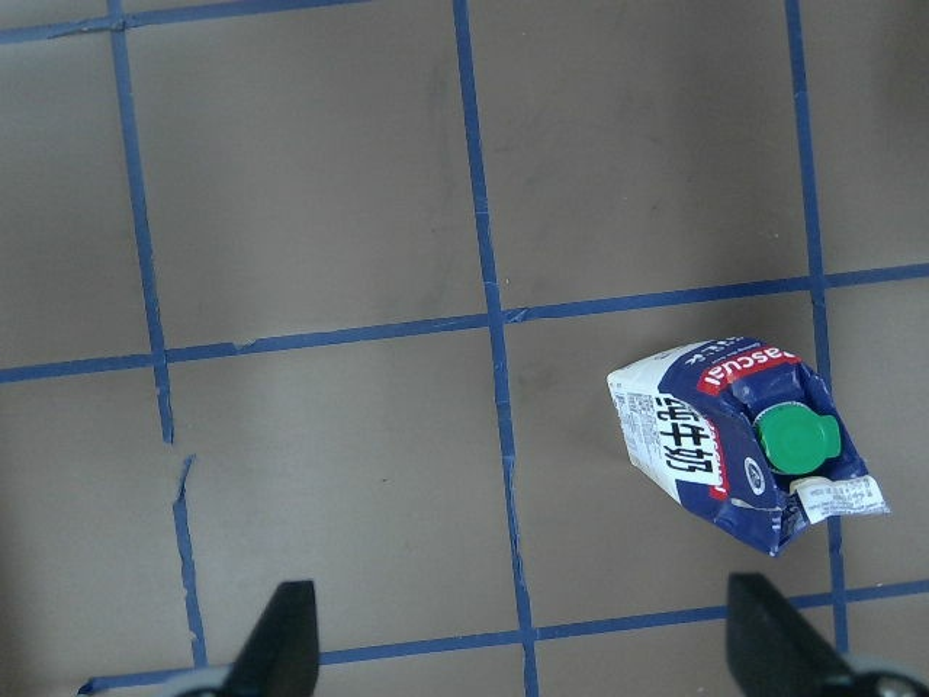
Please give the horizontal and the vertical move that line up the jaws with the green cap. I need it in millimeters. 137 right and 3 up
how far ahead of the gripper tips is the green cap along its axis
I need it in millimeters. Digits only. 144
